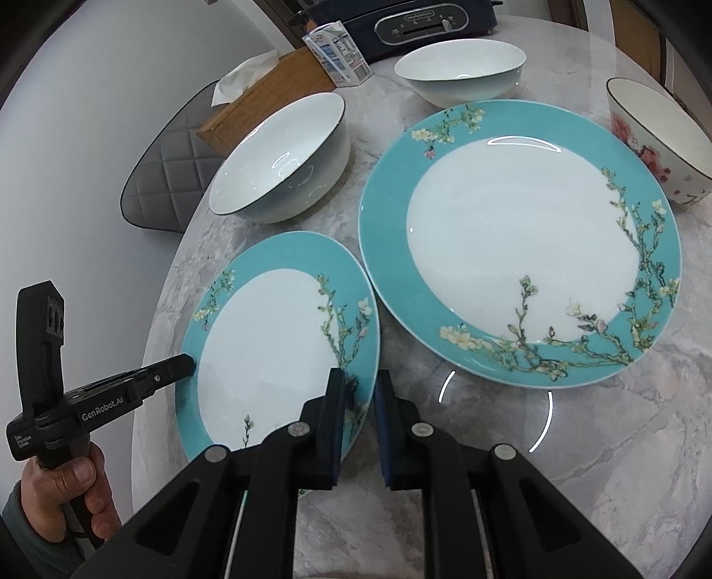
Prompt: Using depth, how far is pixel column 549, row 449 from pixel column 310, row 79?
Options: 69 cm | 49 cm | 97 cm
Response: 49 cm

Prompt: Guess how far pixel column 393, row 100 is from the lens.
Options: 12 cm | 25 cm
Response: 25 cm

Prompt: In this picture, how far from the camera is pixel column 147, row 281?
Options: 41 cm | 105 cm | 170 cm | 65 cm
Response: 65 cm

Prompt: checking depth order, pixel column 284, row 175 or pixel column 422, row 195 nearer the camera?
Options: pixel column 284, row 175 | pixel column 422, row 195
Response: pixel column 422, row 195

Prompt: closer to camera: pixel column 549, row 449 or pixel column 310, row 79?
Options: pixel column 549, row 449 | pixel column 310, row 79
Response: pixel column 549, row 449

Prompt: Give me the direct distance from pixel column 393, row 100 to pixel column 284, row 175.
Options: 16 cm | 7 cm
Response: 16 cm

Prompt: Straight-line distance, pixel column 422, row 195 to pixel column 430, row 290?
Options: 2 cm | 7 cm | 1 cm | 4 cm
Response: 7 cm

